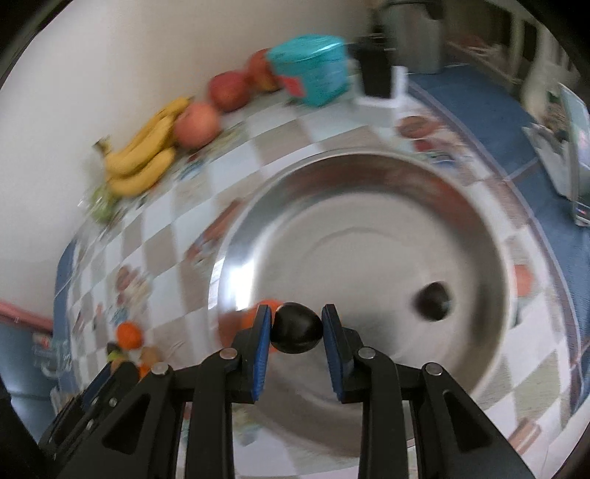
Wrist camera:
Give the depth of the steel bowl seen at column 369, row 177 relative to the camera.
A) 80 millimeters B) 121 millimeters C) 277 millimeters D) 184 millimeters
D)

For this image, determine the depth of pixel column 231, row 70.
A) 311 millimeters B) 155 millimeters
A)

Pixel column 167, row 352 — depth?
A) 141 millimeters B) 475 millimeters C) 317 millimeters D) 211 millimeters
D)

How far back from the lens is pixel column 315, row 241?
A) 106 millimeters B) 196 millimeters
B)

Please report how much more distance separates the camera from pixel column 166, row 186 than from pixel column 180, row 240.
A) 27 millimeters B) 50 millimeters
B)

